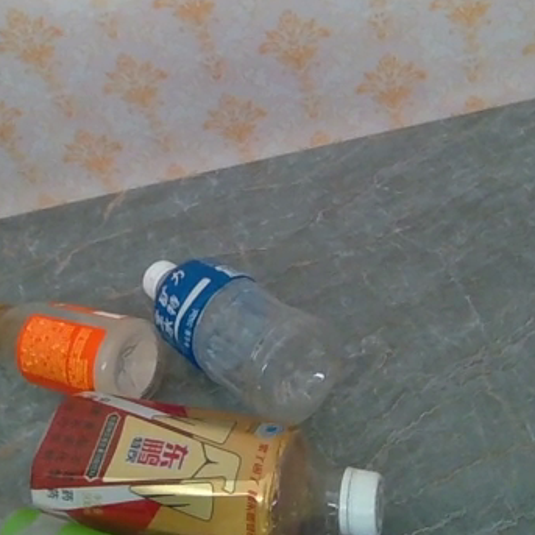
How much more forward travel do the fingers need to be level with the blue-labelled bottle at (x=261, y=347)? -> 19.4cm
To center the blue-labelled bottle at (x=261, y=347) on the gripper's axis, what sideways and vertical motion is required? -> Right 0.7cm, down 15.1cm
